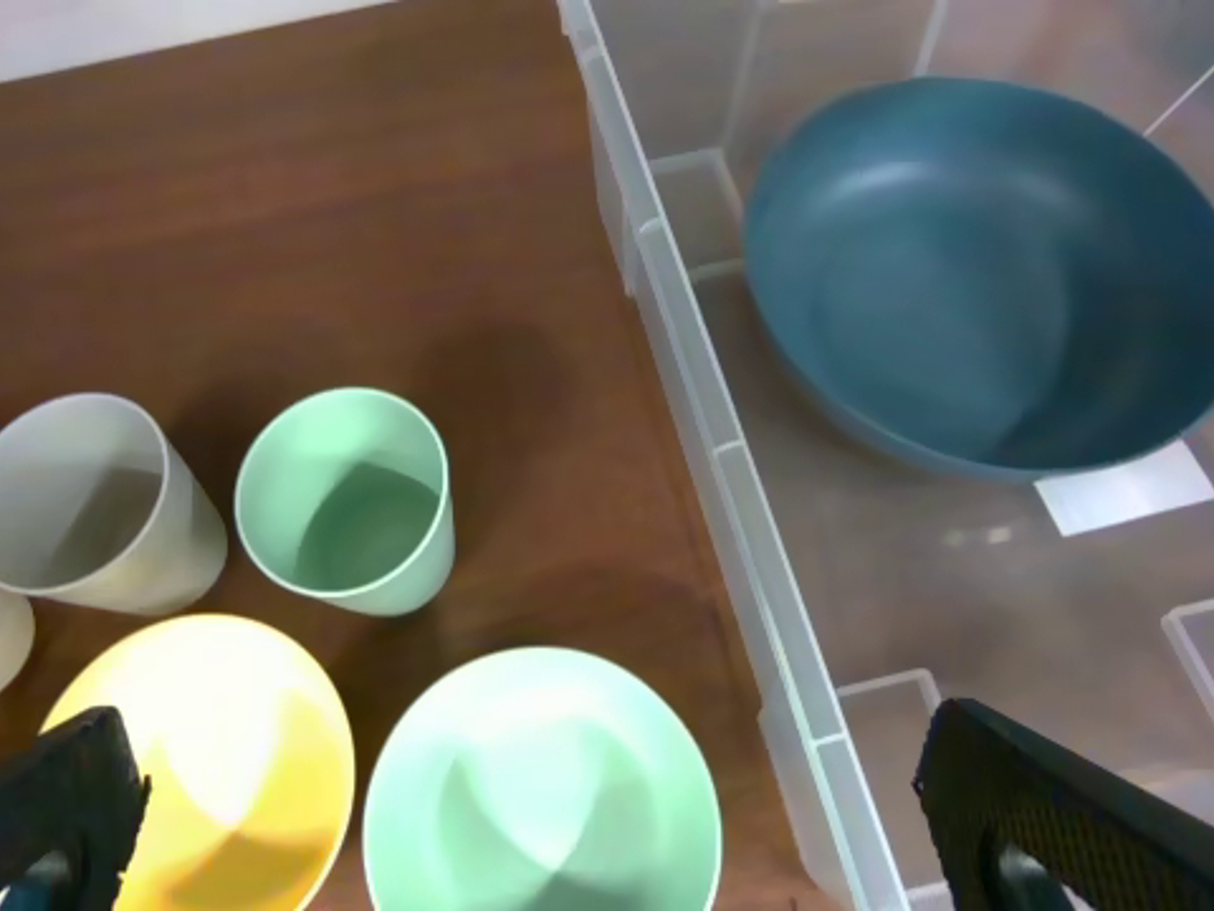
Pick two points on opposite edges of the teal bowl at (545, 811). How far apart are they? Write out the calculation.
True span ≈ 11.9 cm
Edge pixels: (373, 779), (711, 779)
Span in pixels = 711 - 373 = 338 px
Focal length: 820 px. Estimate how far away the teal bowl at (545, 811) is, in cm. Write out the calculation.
Depth = focal length × true span / span in pixels = 820 × 11.9 / 338 = 28.9 cm
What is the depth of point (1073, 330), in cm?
37.3
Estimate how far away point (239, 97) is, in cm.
48.5
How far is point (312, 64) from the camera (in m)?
0.493
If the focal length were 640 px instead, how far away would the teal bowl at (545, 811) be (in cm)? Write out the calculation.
Depth = focal length × true span / span in pixels = 640 × 11.9 / 338 = 22.5 cm
